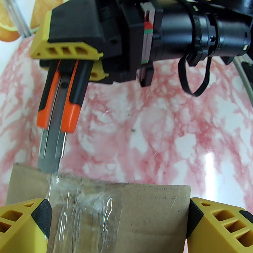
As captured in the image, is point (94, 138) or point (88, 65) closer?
point (88, 65)

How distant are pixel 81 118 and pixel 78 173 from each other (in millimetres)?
105

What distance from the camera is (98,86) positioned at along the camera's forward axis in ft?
1.11

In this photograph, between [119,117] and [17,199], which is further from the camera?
[119,117]

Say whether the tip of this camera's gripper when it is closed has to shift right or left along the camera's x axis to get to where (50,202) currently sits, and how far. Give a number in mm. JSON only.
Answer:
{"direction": "left", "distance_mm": 41}

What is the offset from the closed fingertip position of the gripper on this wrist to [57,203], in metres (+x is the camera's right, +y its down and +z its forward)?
(-0.035, 0.006, 0.005)

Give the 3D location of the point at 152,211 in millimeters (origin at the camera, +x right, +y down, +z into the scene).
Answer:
(16, 49, 86)

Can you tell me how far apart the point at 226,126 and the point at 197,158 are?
98mm

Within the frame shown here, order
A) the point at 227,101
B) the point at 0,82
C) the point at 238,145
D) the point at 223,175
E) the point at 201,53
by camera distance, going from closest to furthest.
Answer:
the point at 201,53
the point at 223,175
the point at 238,145
the point at 227,101
the point at 0,82

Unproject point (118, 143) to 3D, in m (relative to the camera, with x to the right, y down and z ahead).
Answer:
(-0.013, 0.028, 0.283)

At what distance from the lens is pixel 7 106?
334 mm

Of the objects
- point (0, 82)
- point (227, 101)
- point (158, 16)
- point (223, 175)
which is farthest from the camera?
point (0, 82)

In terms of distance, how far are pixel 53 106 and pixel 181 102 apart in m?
0.26

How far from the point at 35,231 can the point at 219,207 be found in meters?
0.10

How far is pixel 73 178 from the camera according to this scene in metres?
0.10

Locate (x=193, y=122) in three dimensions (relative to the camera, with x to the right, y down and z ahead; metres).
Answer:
(0.126, -0.008, 0.295)

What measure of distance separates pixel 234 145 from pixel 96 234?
11.63 inches

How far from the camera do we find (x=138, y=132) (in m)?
0.29

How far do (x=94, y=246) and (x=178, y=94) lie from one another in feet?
1.00

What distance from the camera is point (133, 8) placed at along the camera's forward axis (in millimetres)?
80

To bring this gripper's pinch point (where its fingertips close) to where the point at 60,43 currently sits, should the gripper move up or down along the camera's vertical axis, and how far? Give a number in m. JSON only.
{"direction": "up", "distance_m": 0.100}

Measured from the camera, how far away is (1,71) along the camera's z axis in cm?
40.1

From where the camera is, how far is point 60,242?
0.08 m

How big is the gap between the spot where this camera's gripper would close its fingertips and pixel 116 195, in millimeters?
8

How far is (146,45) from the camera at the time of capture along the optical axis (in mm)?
98

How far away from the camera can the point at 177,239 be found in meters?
0.08

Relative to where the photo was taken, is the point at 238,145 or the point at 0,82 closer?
the point at 238,145
